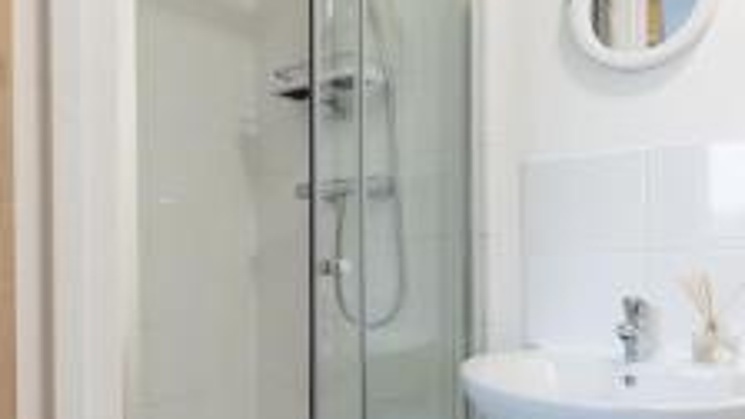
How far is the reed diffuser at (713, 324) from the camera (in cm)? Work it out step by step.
Edge pixels: (704, 272), (716, 363)
Real span ≈ 17.8 cm
Apparent span = sqrt((716 - 704)^2 + (363 - 272)^2) = 92 px
Focal length ≈ 720 px
Depth = focal length * real span / apparent span = 720 * 17.8 / 92 = 139.3 cm
